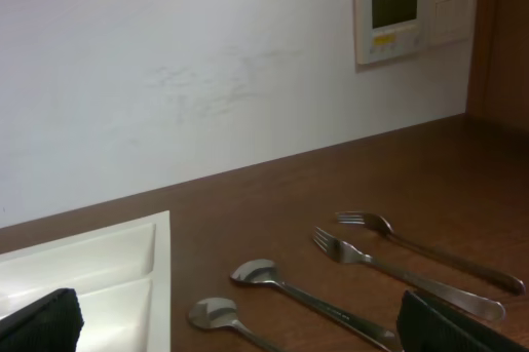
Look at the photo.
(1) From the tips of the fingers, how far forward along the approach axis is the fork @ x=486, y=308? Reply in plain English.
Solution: The fork @ x=486, y=308 lies ahead of the gripper tips, along the gripper axis, by 0.137 m.
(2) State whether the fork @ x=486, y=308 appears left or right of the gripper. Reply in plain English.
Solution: With the gripper as reference, the fork @ x=486, y=308 sits to the right.
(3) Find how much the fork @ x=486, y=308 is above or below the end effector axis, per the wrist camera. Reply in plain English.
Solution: The up/down offset of the fork @ x=486, y=308 from the tool axis, in the gripper's frame, is 0.138 m down.
